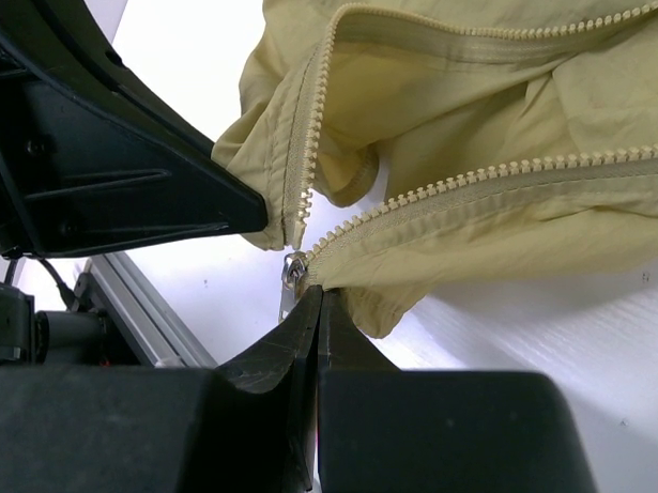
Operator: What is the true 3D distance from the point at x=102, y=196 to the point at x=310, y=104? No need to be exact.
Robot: In the real scene, the point at x=102, y=196 and the point at x=310, y=104 are separated by 8 cm, point to point.
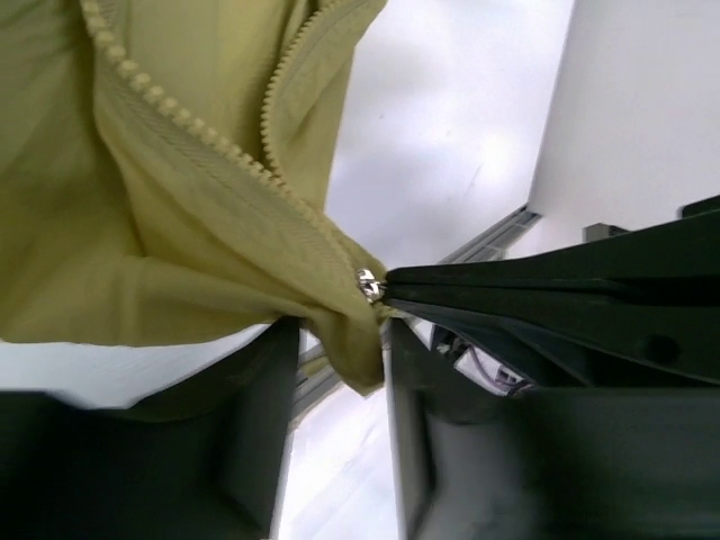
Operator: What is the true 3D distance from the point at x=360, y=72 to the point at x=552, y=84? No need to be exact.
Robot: In the real scene, the point at x=360, y=72 and the point at x=552, y=84 are separated by 43 cm, point to point.
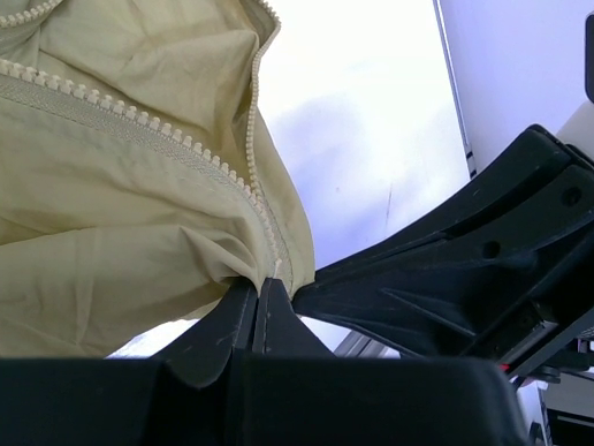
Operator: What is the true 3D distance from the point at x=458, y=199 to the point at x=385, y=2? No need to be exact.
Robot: In the real scene, the point at x=458, y=199 and the point at x=385, y=2 are separated by 36 cm, point to point.
